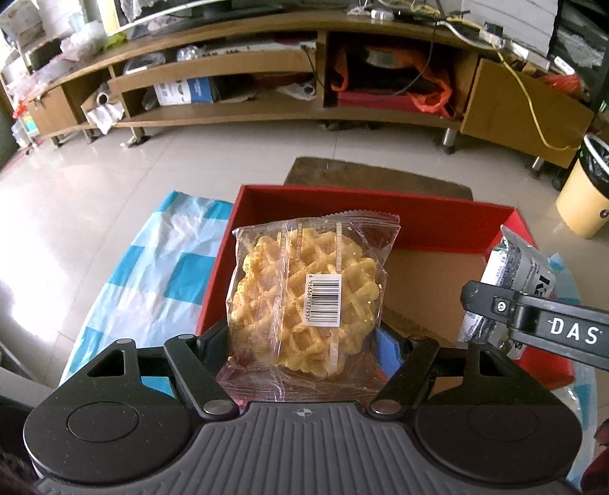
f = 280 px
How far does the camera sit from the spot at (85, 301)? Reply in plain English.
Somewhere near 55.8 centimeters.

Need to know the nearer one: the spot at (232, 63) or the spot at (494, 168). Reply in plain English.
I'd say the spot at (232, 63).

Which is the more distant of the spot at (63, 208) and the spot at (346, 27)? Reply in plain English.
Probably the spot at (63, 208).

